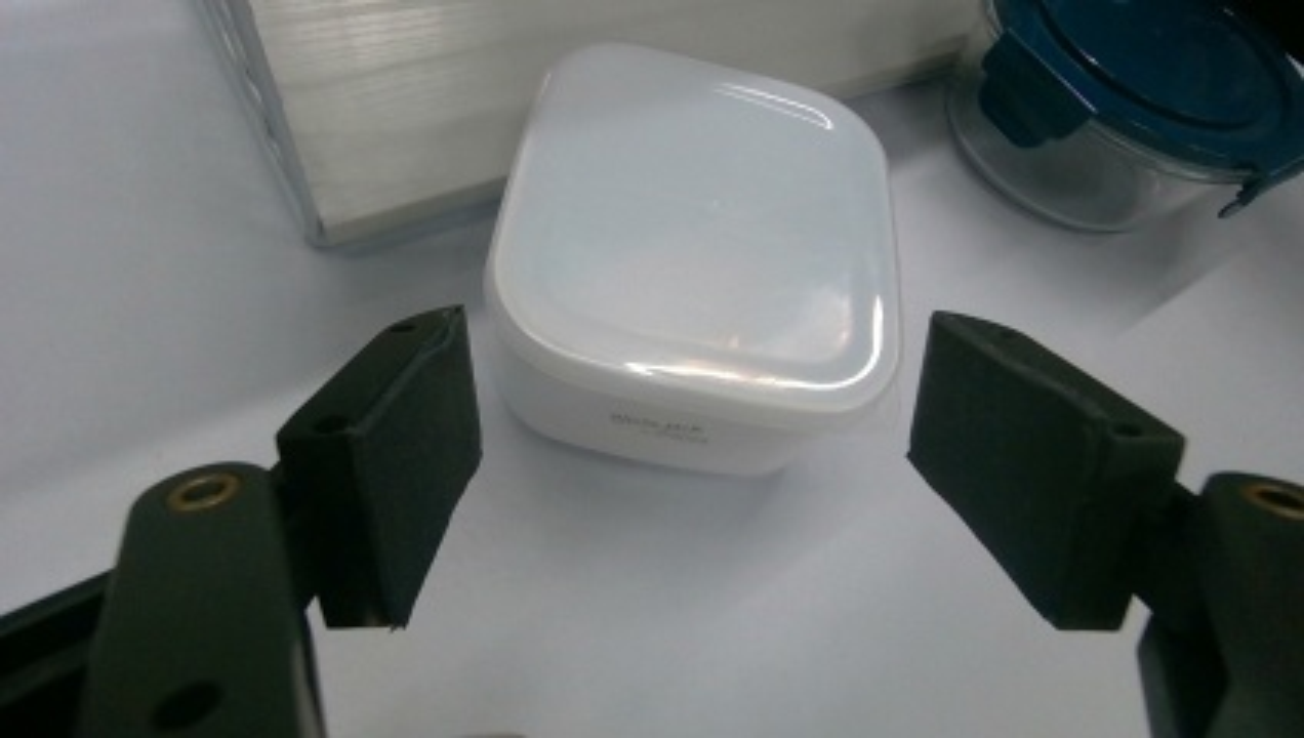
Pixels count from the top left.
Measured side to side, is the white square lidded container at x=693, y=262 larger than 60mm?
Yes.
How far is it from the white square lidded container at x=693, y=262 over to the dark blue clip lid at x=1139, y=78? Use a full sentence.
The 3D distance between the white square lidded container at x=693, y=262 and the dark blue clip lid at x=1139, y=78 comes to 220mm.
